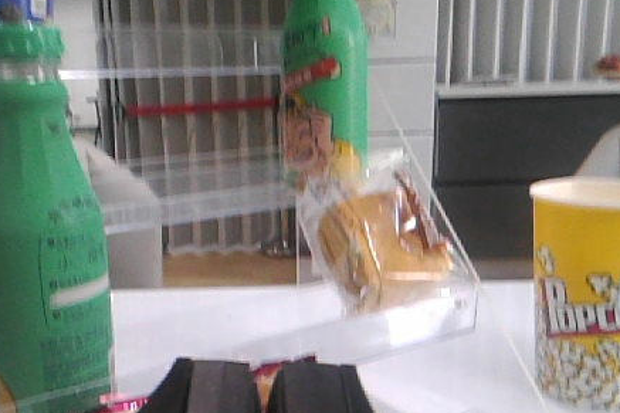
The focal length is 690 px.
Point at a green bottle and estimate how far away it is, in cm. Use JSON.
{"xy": [37, 277], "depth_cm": 34.4}
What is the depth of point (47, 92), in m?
0.339
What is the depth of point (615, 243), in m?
0.542
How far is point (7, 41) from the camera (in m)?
0.325
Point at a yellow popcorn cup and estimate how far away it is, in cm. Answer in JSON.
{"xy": [602, 293], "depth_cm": 55.6}
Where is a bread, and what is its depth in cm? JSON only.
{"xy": [380, 244], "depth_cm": 46.2}
